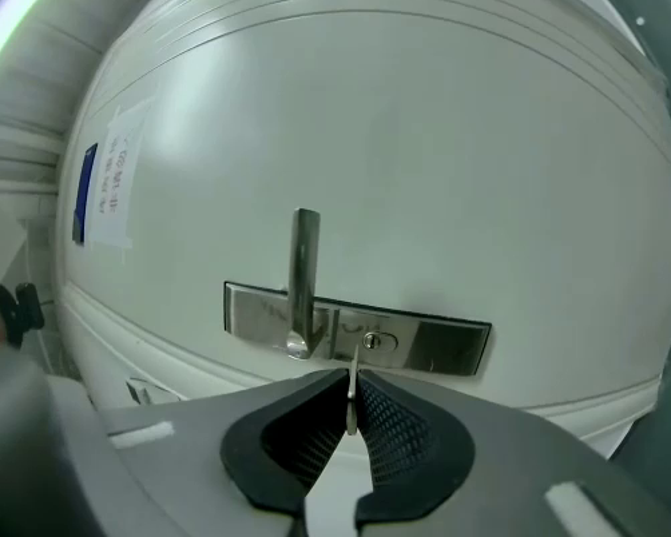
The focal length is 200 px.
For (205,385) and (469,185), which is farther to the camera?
(205,385)

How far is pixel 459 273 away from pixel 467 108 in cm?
19.9

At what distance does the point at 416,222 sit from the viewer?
0.199m

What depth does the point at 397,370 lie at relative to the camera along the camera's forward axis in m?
0.211

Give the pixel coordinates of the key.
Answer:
(353,378)

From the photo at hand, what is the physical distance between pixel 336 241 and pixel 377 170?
89mm

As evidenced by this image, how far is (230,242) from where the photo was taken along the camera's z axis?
9.54 inches

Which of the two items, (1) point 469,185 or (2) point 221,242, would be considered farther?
(2) point 221,242

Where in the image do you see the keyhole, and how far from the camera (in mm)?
[370,341], 209 mm

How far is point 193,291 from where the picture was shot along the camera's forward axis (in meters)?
0.262

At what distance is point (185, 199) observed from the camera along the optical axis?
0.253 metres

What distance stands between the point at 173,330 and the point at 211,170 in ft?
0.835

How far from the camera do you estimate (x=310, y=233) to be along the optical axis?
0.531 ft

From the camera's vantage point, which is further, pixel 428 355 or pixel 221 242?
pixel 221 242

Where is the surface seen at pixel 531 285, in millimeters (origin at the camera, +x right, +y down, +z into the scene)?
(233, 18, 177)

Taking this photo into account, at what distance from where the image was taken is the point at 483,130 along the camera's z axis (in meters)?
0.173

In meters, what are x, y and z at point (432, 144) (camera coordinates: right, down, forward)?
(0.103, -0.138, 0.188)

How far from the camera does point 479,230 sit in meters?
0.186

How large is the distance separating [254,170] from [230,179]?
1.43 inches
